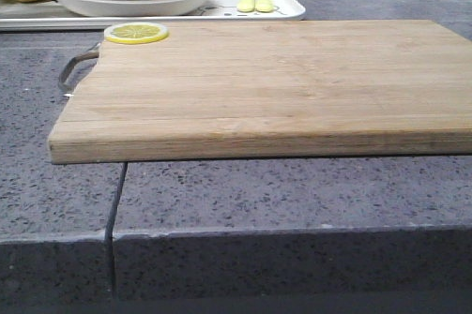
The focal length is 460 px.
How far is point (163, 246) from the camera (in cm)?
20.9
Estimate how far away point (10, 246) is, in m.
0.202
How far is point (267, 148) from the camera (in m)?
0.256
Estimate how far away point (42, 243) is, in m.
0.203
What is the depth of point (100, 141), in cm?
25.0
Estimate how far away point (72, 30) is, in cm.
49.1
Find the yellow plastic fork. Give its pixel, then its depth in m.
(245, 5), 0.563 m
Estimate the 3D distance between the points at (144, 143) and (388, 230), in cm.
13.0
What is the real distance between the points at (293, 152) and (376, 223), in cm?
6.2
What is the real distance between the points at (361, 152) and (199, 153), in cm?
9.2
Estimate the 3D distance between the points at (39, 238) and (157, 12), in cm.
33.2
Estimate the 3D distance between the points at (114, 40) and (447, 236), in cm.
29.1
